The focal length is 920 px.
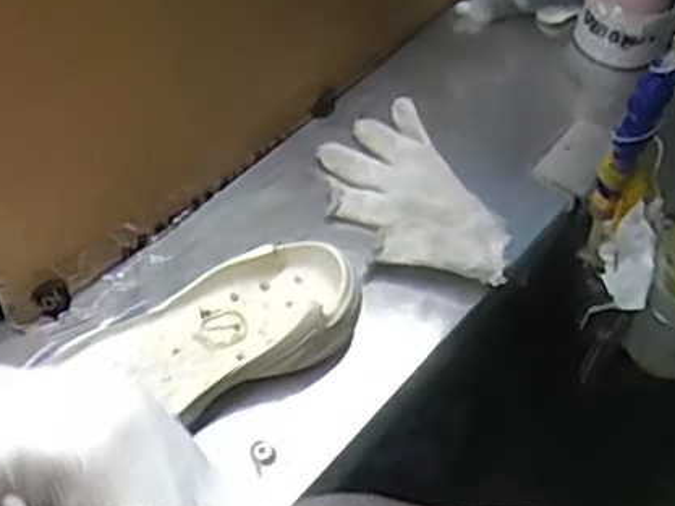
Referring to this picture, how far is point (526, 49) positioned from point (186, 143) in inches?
14.52

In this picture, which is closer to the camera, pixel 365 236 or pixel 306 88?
pixel 365 236

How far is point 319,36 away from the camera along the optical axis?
30.08 inches

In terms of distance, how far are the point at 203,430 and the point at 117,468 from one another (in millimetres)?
327

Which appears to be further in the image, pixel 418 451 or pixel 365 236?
pixel 418 451

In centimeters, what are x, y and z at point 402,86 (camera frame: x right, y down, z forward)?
(5.6, -14.5, 80.2)

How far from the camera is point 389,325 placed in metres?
0.658

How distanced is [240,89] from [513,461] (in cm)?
72.7

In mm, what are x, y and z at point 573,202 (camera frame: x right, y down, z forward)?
(192, -41, 748)

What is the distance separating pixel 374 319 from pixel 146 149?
0.695ft

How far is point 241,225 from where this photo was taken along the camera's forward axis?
2.294ft

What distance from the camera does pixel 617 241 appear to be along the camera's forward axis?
0.766 metres

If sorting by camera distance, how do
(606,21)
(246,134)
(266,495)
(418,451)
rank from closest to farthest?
(266,495) < (246,134) < (606,21) < (418,451)

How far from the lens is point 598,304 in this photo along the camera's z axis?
78.7 centimetres

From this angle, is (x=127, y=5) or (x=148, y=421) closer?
(x=148, y=421)

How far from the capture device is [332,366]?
612 millimetres

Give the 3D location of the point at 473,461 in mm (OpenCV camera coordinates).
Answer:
(191, 293, 1290)

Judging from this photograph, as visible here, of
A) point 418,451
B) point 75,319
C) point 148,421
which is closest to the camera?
point 148,421

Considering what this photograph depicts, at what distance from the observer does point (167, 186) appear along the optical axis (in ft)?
2.266

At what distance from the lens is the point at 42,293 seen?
0.626 metres

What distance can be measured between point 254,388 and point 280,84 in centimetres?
27.1

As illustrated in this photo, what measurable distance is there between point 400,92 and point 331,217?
0.152m

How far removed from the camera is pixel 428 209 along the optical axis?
0.699m
